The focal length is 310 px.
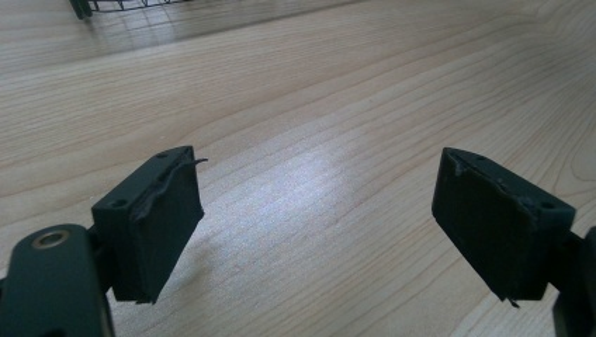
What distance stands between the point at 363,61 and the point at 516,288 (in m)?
0.171

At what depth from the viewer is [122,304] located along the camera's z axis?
0.367ft

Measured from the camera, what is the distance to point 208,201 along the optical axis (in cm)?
13.8

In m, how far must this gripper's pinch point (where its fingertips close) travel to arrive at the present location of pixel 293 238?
0.041

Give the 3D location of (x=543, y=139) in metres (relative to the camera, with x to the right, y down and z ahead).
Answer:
(0.168, -0.020, 0.207)

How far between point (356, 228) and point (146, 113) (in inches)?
4.67

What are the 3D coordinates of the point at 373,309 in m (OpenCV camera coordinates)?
(0.032, 0.060, 0.129)

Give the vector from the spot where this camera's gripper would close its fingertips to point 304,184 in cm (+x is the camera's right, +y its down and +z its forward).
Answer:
(-0.7, 0.6, 4.0)

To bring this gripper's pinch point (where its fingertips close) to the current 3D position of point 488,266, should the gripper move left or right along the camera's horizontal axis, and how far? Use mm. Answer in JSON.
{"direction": "right", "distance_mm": 39}

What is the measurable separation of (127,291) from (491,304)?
0.497 ft

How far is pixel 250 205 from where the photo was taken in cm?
14.1

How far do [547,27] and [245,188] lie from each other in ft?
1.096

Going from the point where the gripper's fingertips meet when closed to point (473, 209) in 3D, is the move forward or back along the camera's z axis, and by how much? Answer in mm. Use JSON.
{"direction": "back", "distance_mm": 28}

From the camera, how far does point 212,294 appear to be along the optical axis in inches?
4.71

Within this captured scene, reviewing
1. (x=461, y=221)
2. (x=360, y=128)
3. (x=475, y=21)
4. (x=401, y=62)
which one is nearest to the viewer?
(x=461, y=221)

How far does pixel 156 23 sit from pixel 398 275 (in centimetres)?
19.7

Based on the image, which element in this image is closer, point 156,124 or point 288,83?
point 156,124

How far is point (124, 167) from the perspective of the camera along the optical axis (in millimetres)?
137

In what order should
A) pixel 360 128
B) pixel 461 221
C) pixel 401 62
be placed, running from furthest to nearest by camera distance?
1. pixel 401 62
2. pixel 360 128
3. pixel 461 221

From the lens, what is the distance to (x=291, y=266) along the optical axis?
0.430 feet

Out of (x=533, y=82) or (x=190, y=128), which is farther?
(x=533, y=82)

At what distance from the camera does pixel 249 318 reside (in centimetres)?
11.8

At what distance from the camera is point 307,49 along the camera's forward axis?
7.93 inches

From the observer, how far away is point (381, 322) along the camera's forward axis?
0.127 m

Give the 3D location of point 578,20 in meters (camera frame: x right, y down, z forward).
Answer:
(0.287, -0.152, 0.311)

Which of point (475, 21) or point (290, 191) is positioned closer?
point (290, 191)

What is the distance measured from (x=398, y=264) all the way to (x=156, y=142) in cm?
12.8
